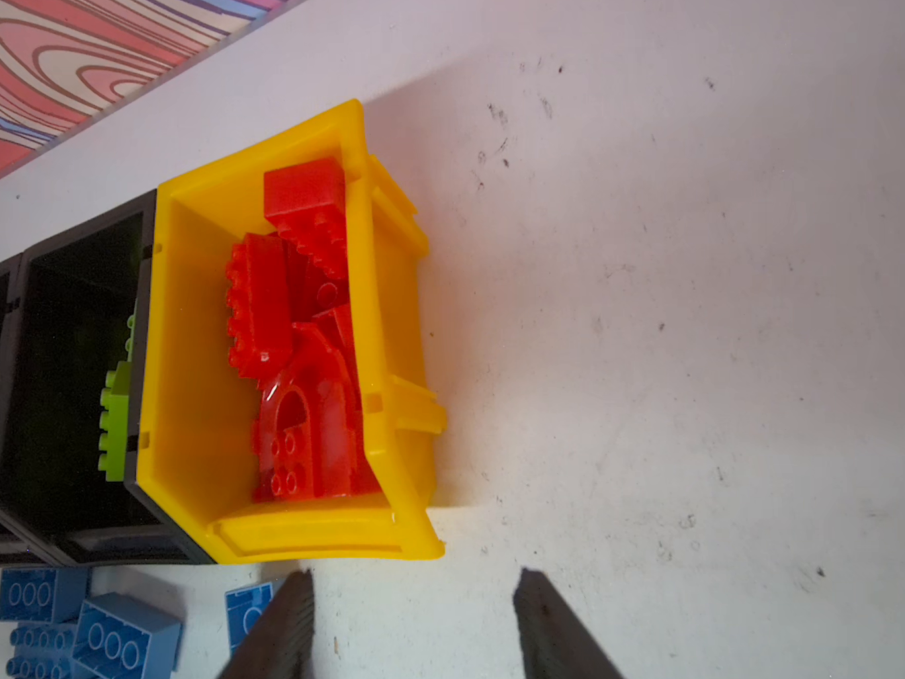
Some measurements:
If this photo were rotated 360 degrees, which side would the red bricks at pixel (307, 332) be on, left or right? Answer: Left.
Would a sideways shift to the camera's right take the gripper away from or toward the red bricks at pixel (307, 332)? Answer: Away from.
